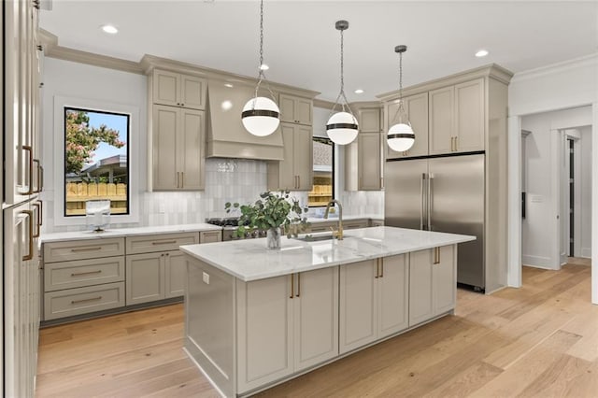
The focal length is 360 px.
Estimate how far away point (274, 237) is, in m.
2.756
